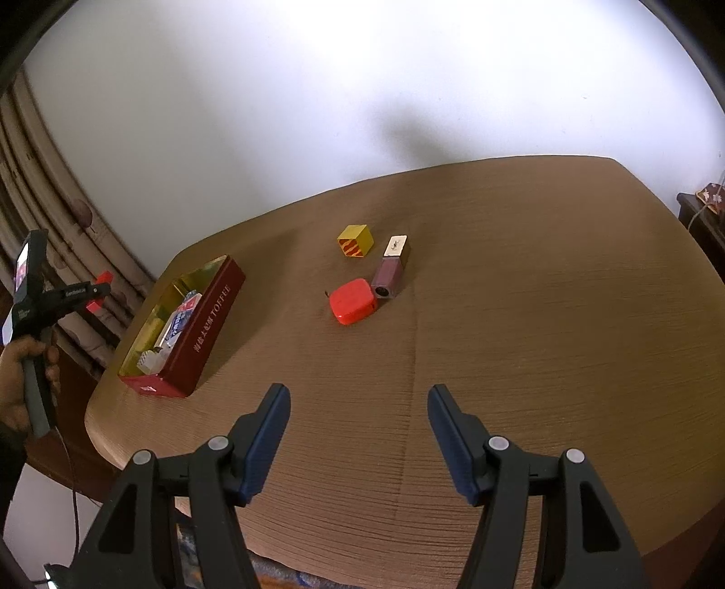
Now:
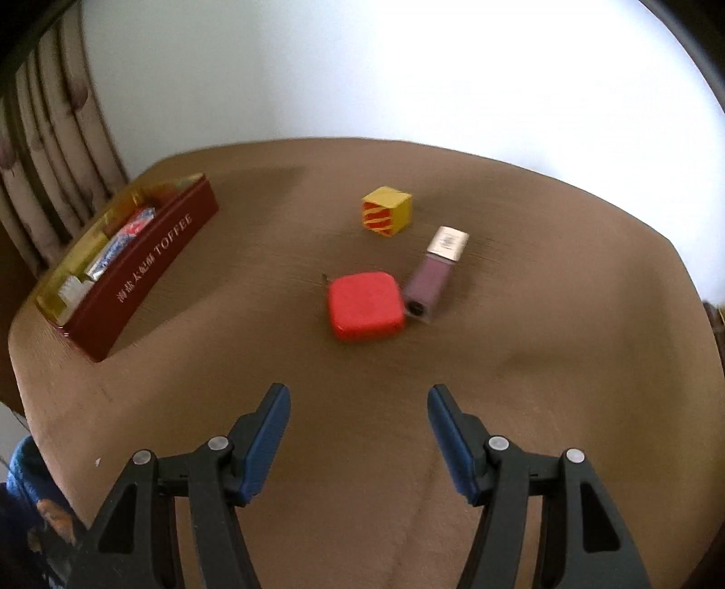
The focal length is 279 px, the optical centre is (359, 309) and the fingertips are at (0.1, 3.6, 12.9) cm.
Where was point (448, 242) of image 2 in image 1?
[395, 245]
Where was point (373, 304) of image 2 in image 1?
[356, 298]
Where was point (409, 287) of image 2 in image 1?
[375, 281]
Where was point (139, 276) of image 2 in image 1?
[205, 332]
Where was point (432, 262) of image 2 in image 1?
[387, 261]
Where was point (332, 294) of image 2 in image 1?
[332, 301]
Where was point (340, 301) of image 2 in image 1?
[337, 304]
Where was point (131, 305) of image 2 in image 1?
[204, 353]
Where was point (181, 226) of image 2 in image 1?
[224, 294]
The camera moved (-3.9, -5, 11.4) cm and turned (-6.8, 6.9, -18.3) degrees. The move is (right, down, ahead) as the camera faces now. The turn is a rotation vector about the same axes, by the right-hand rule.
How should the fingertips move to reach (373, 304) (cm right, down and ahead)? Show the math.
Match in image 1: (356, 298)
Lens distortion: small
Without the rotation = (356, 298) rotated by (6.8, -6.9, 18.3) degrees = (332, 259)
Disparity in y = 259 - 304 = -45 px
Pixels from centre = 259 - 309 = -50 px
Depth = (focal length · move down - pixels from centre · move ahead) / disparity = (279 · (-5) - (-50) · 11.4) / (-45) = (-1395 - (-570)) / (-45) = -825 / (-45) = 18.3 cm
Right of the camera = (x - centre x) · depth / focal length = (373 - 359) · 18.3 / 279 = 0.9 cm
Down from the camera = (y - centre y) · depth / focal length = (304 - 309) · 18.3 / 279 = -0.3 cm
From the fingertips = (right, down, depth) - fingertips = (0.9, -0.3, 18.3) - (0.1, 3.6, 12.9) = (0.8, -3.9, 5.4) cm
Would the fingertips close on that exact spot? no
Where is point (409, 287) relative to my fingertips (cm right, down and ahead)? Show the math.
Match in image 1: (375, 281)
Lens distortion: small
Without the rotation = (375, 281) rotated by (6.8, -6.9, 18.3) degrees = (355, 249)
Disparity in x = 355 - 409 = -54 px
Pixels from centre = 355 - 359 = -4 px
Depth = (focal length · move right - pixels from centre · move ahead) / disparity = (279 · (-3.9) - (-4) · 11.4) / (-54) = (-1088.1 - (-45.6)) / (-54) = -1042.5 / (-54) = 19.3 cm
Right of the camera = (x - centre x) · depth / focal length = (409 - 359) · 19.3 / 279 = 3.5 cm
Down from the camera = (y - centre y) · depth / focal length = (287 - 309) · 19.3 / 279 = -1.5 cm
From the fingertips = (right, down, depth) - fingertips = (3.5, -1.5, 19.3) - (0.1, 3.6, 12.9) = (3.4, -5.1, 6.4) cm
Would the fingertips close on that exact spot? no
